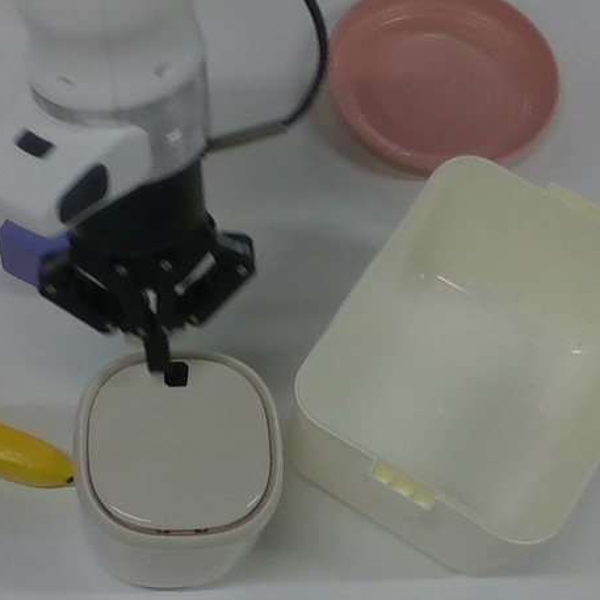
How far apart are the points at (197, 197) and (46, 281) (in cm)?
10.7
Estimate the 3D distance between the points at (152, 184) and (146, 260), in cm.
7.3
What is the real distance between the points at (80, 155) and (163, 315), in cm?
16.8
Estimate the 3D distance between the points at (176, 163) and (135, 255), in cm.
6.4
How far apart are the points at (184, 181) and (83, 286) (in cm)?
11.8
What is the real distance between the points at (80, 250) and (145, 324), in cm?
7.1
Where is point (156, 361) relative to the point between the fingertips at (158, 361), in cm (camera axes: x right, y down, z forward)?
-0.1, 0.0, -0.6
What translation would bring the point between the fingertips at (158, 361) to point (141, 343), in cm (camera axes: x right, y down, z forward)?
-1.1, -1.2, -2.3
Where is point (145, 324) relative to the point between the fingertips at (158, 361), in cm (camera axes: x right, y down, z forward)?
-0.8, -2.2, -4.4
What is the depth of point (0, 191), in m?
0.548
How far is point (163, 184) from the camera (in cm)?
59.2
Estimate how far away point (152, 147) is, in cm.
55.7
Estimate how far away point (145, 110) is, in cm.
54.0
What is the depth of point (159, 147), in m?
0.559
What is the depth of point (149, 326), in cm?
70.3
